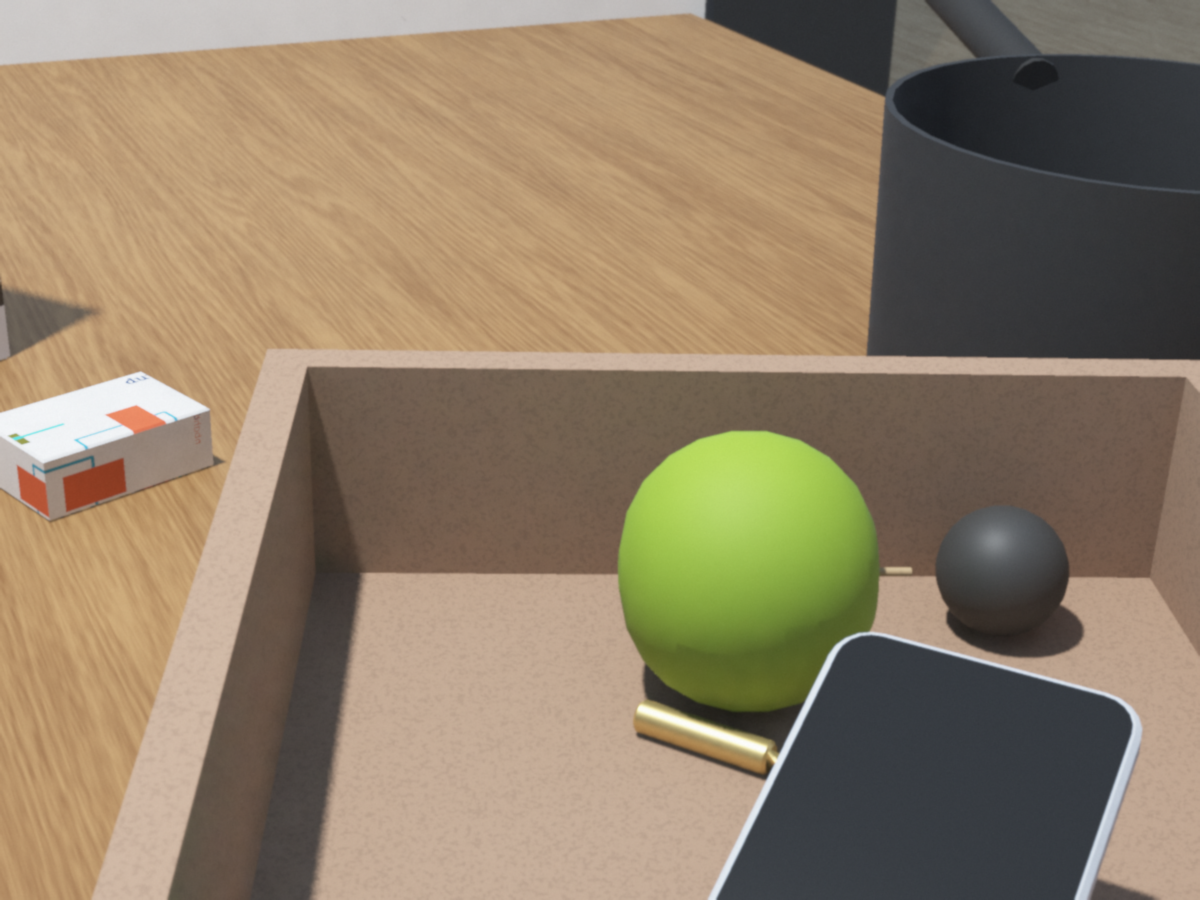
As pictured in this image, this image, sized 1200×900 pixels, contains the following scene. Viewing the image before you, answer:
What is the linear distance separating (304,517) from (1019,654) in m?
0.221

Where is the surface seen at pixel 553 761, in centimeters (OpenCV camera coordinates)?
(-1.3, 8.5, 50.1)

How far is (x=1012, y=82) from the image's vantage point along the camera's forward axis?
0.790 m

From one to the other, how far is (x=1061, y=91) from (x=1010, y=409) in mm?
272

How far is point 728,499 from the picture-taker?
488mm

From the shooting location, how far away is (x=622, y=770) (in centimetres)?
49.8

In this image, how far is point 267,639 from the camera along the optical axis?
47.3cm

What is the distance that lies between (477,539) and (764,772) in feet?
0.452

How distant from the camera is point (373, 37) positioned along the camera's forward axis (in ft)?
4.204

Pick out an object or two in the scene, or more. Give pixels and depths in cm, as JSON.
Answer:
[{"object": "box", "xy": [101, 444], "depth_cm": 62.7}]

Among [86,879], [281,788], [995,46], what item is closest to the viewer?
[86,879]

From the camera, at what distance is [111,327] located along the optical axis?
78.3cm

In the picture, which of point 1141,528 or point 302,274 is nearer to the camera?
point 1141,528

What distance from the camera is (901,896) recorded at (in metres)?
0.395

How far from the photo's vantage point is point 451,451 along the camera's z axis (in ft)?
1.885

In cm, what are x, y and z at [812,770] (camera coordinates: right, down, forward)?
(4.9, 7.4, 42.2)

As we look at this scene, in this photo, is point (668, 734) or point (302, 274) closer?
point (668, 734)

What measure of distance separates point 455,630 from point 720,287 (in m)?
0.332
